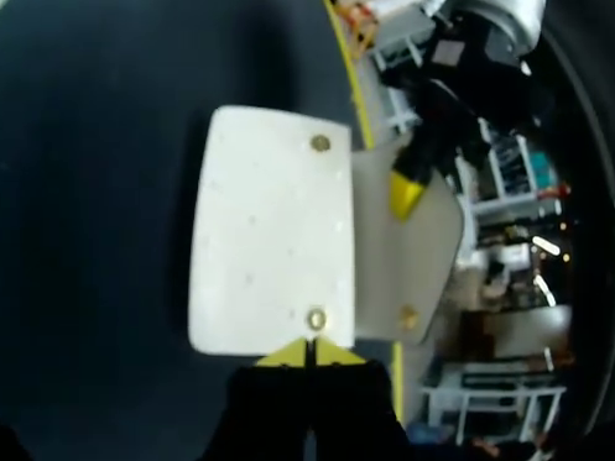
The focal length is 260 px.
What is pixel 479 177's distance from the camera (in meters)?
2.40

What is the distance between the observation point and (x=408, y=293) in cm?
21.7

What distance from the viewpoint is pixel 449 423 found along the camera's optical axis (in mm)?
2492

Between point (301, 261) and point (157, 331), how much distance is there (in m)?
0.14

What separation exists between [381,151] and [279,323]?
0.617 feet

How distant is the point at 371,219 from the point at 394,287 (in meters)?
0.07

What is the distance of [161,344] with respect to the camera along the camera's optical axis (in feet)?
0.60

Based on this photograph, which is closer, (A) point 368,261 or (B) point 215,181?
(B) point 215,181

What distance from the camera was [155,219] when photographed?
0.20m

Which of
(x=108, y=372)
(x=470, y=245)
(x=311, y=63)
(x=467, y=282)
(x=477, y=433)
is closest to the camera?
(x=108, y=372)

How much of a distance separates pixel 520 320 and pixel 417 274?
4.17 meters

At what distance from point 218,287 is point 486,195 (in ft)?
9.78

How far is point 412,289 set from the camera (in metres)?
0.21

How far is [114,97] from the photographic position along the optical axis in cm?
17.4

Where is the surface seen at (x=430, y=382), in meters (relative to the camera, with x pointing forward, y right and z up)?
(2.810, 1.633, -2.016)

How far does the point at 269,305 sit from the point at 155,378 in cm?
12.5

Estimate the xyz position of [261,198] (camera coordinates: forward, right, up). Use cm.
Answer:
(19.5, -3.4, 2.4)

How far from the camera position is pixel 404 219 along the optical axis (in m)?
0.23

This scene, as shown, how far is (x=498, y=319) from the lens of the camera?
3029 mm

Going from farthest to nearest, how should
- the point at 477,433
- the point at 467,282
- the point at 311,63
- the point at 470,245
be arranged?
the point at 467,282 → the point at 477,433 → the point at 470,245 → the point at 311,63

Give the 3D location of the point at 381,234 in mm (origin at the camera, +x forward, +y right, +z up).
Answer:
(247, 71, -3)

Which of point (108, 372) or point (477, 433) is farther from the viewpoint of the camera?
point (477, 433)
